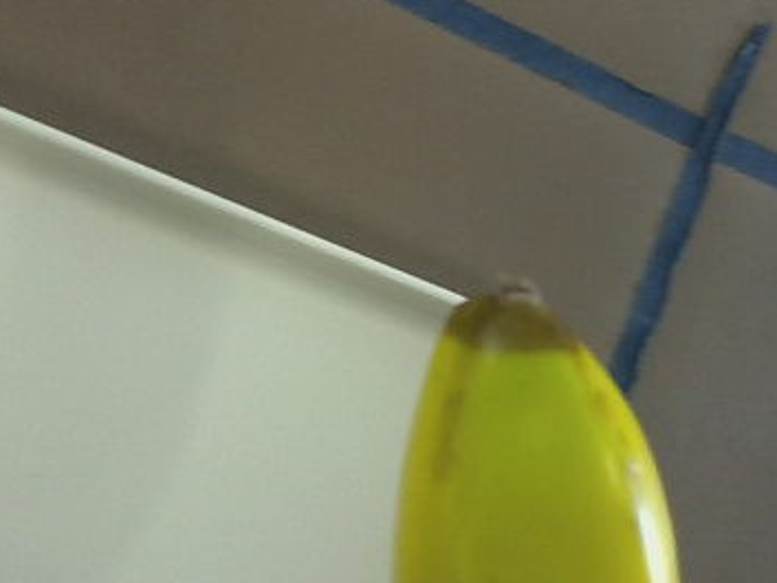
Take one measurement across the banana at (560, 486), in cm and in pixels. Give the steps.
True size ≈ 3.8 cm
Edge pixels: (403, 486), (661, 486)
Size in pixels = 661 − 403 = 258 px
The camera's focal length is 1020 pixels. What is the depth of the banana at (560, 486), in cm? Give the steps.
Distance from the camera = focal length × true size / size in pixels = 1020 × 3.8 / 258 = 15.0 cm
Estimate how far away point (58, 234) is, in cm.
25.3
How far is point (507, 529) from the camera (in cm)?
13.8
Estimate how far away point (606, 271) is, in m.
0.293
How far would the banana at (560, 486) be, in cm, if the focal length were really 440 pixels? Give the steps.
Distance from the camera = focal length × true size / size in pixels = 440 × 3.8 / 258 = 6.5 cm
